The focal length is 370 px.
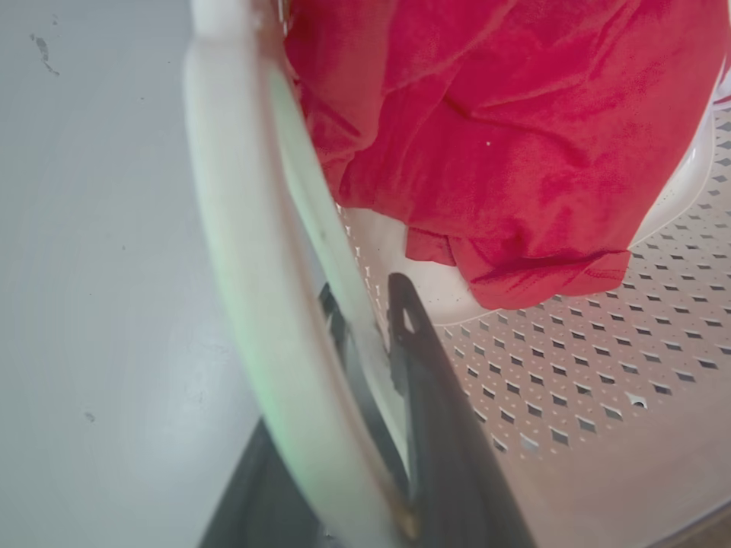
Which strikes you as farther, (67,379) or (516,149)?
(67,379)

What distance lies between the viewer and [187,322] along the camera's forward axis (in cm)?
43.0

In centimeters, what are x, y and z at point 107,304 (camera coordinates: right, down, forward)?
(-28.1, 3.4, 41.5)

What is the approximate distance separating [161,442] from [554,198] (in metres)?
0.495

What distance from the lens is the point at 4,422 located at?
0.419m

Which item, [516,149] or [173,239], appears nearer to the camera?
[516,149]

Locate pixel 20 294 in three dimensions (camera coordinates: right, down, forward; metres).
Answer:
(-0.370, 0.023, 0.401)

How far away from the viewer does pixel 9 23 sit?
351mm

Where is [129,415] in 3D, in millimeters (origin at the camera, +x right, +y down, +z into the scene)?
(-274, 166, 443)

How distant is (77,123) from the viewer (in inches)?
14.92

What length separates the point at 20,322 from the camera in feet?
1.331

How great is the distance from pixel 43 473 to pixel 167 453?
140mm

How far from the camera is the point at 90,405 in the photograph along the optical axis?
0.434 meters

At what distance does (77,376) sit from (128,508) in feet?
0.573

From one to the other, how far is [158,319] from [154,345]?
0.032 m

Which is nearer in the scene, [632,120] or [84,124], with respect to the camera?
[632,120]

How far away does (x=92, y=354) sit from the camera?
0.423 meters

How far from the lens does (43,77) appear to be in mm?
366

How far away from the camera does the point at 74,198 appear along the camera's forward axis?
39.2 centimetres

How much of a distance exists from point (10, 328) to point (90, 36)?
320mm

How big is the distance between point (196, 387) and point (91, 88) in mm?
338
